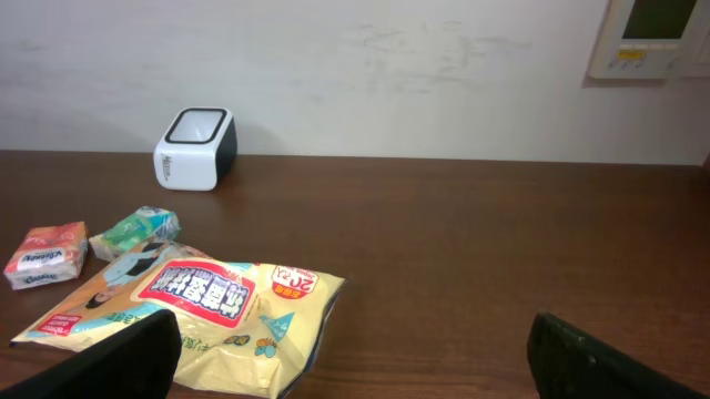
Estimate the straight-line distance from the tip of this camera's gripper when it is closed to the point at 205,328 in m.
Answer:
0.21

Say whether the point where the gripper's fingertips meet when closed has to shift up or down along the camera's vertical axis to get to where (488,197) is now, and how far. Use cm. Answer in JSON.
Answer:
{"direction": "up", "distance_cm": 3.5}

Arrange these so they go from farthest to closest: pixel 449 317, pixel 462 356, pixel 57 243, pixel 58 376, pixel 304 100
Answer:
1. pixel 304 100
2. pixel 57 243
3. pixel 449 317
4. pixel 462 356
5. pixel 58 376

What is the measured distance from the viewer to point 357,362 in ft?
0.91

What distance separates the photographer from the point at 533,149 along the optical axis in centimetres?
61.4

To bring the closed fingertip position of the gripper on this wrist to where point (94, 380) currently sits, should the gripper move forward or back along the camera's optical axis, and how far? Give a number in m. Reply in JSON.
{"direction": "back", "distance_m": 0.029}

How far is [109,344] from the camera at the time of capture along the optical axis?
0.236 feet

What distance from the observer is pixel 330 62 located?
0.56 meters

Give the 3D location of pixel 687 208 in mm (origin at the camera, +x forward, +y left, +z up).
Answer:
(485, -456, -15)

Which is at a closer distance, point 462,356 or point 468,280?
point 462,356

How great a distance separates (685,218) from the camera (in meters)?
0.46

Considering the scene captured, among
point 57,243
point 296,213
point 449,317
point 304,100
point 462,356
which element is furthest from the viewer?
point 304,100

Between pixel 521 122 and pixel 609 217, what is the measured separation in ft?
0.68

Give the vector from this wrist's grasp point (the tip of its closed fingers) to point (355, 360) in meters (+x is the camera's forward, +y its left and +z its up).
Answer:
(0.185, -0.003, -0.092)

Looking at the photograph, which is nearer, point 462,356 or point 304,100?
point 462,356

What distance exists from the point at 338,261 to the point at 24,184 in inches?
19.82

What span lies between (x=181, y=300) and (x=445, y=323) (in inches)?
8.50

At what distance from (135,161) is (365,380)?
1.787ft

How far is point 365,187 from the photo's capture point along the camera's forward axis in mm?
526

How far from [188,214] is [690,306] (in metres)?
0.55

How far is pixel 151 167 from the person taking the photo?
58.4 cm

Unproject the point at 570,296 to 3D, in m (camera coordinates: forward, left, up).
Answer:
(0.339, -0.208, -0.093)

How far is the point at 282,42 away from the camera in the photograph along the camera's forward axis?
546 mm

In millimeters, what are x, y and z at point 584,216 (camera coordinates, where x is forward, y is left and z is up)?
(464, -302, -24)

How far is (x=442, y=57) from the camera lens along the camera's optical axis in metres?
0.55

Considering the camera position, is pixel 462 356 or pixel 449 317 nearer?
pixel 462 356

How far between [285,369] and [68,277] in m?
0.26
